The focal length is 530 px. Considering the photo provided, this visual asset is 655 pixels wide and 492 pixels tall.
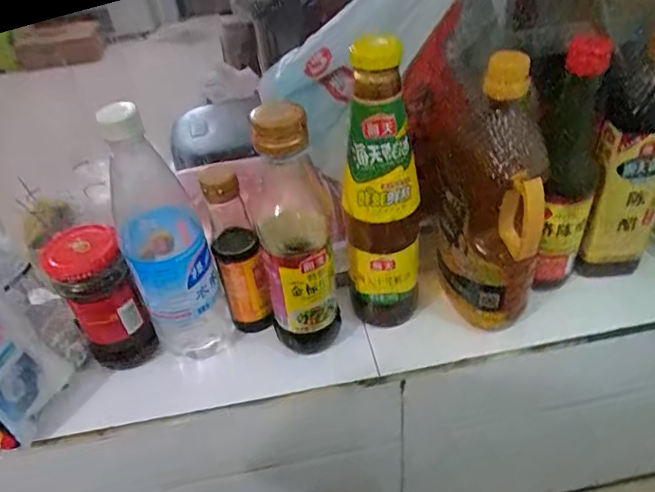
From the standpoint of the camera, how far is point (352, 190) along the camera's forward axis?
1.409 ft

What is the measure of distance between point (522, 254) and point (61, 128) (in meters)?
0.372

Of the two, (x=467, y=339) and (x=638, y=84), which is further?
(x=467, y=339)

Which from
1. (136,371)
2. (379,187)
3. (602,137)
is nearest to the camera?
(379,187)

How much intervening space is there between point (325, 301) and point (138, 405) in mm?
194

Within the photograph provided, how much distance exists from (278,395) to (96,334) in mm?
176

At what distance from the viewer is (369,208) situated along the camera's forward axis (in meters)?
0.434

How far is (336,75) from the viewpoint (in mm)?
492

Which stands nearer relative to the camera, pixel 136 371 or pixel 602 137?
pixel 602 137

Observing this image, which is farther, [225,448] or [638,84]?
[225,448]

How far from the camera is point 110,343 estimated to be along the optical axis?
0.496 m

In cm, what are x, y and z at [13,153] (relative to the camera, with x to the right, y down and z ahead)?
(-27.6, -8.1, 46.9)

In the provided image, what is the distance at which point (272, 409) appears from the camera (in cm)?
49.3

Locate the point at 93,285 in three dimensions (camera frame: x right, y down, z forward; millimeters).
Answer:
(-196, 33, 446)

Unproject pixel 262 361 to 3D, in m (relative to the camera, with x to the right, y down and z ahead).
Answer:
(-0.062, 0.110, 0.508)

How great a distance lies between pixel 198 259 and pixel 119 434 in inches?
7.08

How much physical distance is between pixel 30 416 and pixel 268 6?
3.489 ft

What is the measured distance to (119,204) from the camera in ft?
1.654

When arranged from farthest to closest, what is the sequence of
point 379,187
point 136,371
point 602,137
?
1. point 136,371
2. point 602,137
3. point 379,187

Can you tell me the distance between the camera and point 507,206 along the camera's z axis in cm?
43.3

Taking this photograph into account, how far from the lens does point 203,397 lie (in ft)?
1.584

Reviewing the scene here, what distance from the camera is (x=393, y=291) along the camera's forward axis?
0.497m

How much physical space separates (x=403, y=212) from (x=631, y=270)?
279 millimetres
